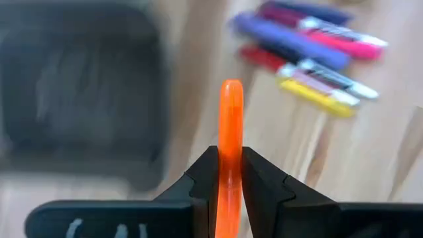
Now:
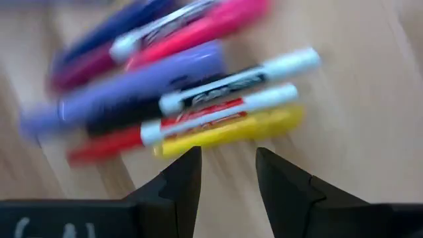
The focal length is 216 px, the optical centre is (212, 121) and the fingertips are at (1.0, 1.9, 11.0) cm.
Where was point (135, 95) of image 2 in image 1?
[296, 48]
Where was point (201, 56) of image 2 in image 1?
[335, 56]
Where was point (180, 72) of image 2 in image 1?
[323, 55]
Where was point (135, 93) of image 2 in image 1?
[298, 48]
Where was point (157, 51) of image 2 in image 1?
[316, 39]
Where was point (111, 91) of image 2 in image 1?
[285, 37]
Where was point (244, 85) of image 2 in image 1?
[339, 83]
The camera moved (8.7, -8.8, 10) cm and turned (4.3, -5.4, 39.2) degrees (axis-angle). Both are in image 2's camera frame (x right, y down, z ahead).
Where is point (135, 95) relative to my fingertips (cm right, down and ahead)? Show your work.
Same point in image 1: (296, 48)
Lens distortion: small
With the camera's turn undone = (296, 48) rotated by (-4.3, 5.4, -39.2) degrees = (255, 20)
Shift in x = 255 - 135 = 120 px
Pixels from centre = 255 - 212 = 43 px
Depth = (focal length · move right - pixels from centre · move ahead) / shift = (216 · 8.7 - 43 · 10) / 120 = (1879.2 - 430) / 120 = 1449.2 / 120 = 12.1 cm
Right of the camera = (x - centre x) · depth / focal length = (135 - 212) · 12.1 / 216 = -4.3 cm
Down from the camera = (y - centre y) · depth / focal length = (95 - 121) · 12.1 / 216 = -1.5 cm
Offset = (right, down, depth) - fingertips = (-4.3, -1.5, 12.1) - (1.0, 1.9, 11.0) = (-5.3, -3.4, 1.1) cm
Between the fingers? no
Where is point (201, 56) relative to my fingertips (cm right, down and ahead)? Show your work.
Same point in image 1: (335, 56)
Lens distortion: small
With the camera's turn undone = (335, 56) rotated by (-4.3, 5.4, -39.2) degrees = (291, 0)
Shift in x = 291 - 201 = 90 px
Pixels from centre = 291 - 212 = 79 px
Depth = (focal length · move right - pixels from centre · move ahead) / shift = (216 · 8.7 - 79 · 10) / 90 = (1879.2 - 790) / 90 = 1089.2 / 90 = 12.1 cm
Right of the camera = (x - centre x) · depth / focal length = (201 - 212) · 12.1 / 216 = -0.6 cm
Down from the camera = (y - centre y) · depth / focal length = (56 - 121) · 12.1 / 216 = -3.6 cm
Offset = (right, down, depth) - fingertips = (-0.6, -3.6, 12.1) - (1.0, 1.9, 11.0) = (-1.6, -5.5, 1.1) cm
Between the fingers? no
